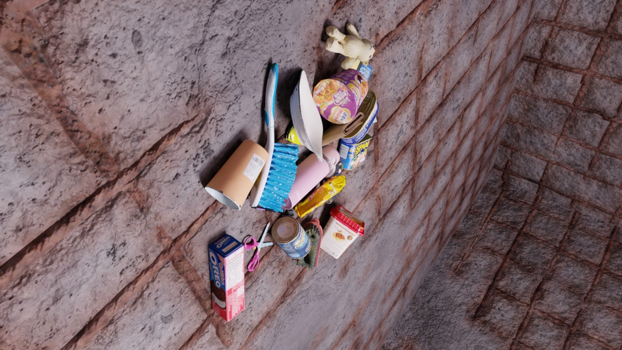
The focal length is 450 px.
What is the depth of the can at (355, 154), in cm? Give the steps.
Opposite edges: (370, 135), (341, 168)
True span across the view ≈ 12.2 cm
Span in pixels = √((370 − 341)² + (168 − 135)²) = 44 px
Depth = focal length × true span ÷ span in pixels = 450 × 12.2 ÷ 44 = 124.8 cm
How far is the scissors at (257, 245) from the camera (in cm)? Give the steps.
Opposite edges: (268, 222), (249, 271)
True span across the view ≈ 12.9 cm
Span in pixels = √((268 − 249)² + (271 − 222)²) = 53 px
Depth = focal length × true span ÷ span in pixels = 450 × 12.9 ÷ 53 = 109.5 cm
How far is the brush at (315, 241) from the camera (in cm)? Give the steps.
Opposite edges: (315, 217), (306, 267)
True span across the view ≈ 14.4 cm
Span in pixels = √((315 − 306)² + (267 − 217)²) = 51 px
Depth = focal length × true span ÷ span in pixels = 450 × 14.4 ÷ 51 = 127.1 cm
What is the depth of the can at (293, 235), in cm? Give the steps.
Opposite edges: (276, 220), (307, 253)
True span across the view ≈ 11.7 cm
Span in pixels = √((307 − 276)² + (253 − 220)²) = 45 px
Depth = focal length × true span ÷ span in pixels = 450 × 11.7 ÷ 45 = 117.0 cm
